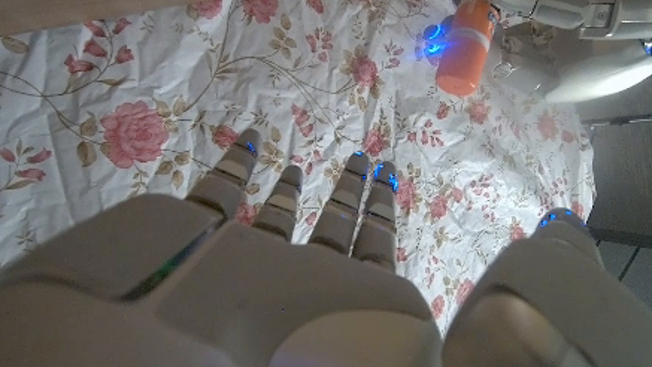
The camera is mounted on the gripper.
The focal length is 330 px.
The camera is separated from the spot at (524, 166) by 33 inches.
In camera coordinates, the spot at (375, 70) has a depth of 25 inches.
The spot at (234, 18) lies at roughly 21 inches from the camera.
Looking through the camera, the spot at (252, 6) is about 22 inches away.
